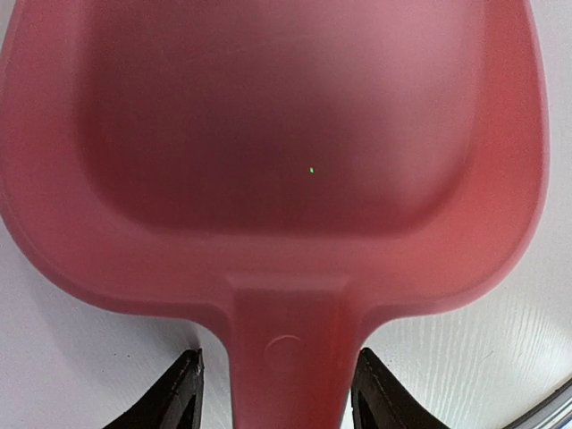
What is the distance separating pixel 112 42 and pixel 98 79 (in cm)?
1.1

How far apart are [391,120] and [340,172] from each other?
21 mm

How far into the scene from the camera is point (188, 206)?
80 mm

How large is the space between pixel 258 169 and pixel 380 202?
36 millimetres

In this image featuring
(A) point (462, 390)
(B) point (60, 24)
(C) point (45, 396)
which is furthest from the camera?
(A) point (462, 390)

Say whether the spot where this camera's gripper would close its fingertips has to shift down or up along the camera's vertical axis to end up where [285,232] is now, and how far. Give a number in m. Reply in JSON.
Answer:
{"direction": "up", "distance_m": 0.046}

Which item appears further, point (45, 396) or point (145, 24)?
point (45, 396)

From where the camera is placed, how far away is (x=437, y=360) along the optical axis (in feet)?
0.348

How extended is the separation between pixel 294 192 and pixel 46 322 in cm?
10.2

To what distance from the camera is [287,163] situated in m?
0.079

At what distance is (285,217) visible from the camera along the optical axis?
0.083 m

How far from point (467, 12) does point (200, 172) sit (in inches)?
3.95

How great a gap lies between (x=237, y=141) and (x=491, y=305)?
119mm

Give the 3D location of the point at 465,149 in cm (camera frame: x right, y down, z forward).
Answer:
(6.0, -1.9, 8.3)

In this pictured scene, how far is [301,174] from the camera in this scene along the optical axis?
0.080 metres

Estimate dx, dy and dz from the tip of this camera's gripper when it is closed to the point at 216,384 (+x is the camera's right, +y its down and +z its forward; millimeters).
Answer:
(-22, 11, 4)

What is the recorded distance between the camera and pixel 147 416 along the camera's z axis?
0.055 metres

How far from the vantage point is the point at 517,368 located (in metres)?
0.120

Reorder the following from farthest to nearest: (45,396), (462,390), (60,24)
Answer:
(462,390) → (45,396) → (60,24)

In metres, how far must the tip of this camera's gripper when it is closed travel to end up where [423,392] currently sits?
0.076

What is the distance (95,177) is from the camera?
75 millimetres

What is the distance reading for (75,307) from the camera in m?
0.084

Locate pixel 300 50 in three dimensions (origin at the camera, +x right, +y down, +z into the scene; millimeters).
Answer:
(6, -42, 73)

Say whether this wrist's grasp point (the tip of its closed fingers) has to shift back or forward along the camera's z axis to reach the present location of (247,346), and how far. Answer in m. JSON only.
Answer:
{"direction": "back", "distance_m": 0.030}

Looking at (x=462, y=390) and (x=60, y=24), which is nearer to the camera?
(x=60, y=24)

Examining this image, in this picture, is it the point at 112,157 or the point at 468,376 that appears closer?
the point at 112,157

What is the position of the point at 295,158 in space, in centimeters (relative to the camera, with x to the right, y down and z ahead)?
(0.5, -1.3, 7.9)
